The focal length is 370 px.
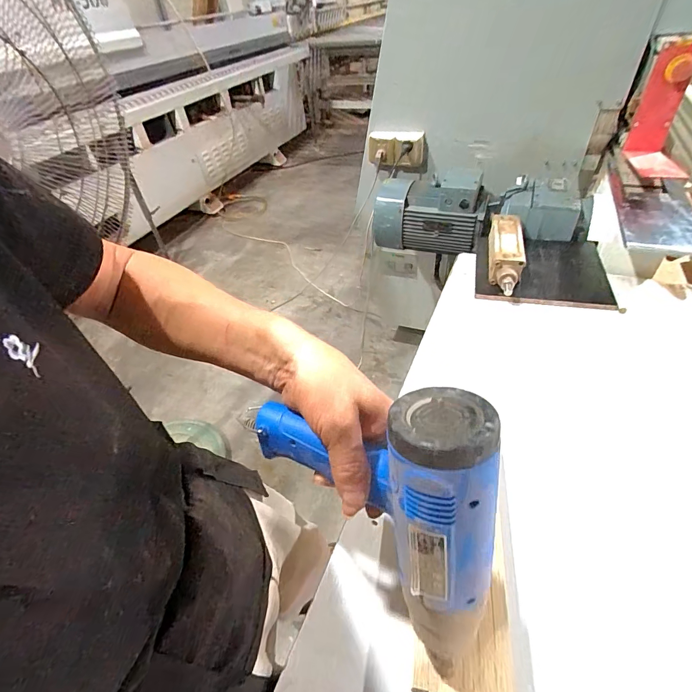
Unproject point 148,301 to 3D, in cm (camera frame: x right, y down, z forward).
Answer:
(-18.1, -4.1, 34.2)

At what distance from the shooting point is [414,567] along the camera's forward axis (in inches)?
9.91

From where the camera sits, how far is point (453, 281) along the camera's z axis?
892mm

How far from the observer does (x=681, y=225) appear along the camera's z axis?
73.3 cm

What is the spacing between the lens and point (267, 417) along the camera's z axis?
31.3 centimetres

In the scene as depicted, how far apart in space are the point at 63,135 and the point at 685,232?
133.4 centimetres

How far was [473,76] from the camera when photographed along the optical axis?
109.4 cm

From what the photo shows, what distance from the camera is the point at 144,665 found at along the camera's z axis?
0.25 metres

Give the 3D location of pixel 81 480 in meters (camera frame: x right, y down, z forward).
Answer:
(-0.148, 0.075, 0.209)

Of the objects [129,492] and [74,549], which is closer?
[74,549]

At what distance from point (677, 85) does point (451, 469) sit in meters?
1.15

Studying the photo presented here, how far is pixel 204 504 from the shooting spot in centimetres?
37.2

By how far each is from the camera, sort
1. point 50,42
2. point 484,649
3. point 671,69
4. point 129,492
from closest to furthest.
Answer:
1. point 129,492
2. point 484,649
3. point 50,42
4. point 671,69

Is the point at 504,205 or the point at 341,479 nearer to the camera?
the point at 341,479

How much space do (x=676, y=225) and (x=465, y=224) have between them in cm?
44.5

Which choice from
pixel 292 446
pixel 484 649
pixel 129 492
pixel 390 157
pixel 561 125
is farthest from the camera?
pixel 390 157

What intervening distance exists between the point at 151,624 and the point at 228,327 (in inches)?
8.66

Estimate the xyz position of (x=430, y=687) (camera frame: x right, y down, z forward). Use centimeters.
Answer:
(7.9, 31.6, 34.6)

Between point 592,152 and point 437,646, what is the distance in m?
1.26

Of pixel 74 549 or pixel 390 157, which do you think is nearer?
pixel 74 549

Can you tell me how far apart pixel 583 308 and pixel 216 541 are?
0.79 meters

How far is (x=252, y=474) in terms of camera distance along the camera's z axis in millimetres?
527

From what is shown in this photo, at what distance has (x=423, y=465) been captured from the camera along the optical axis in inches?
8.41
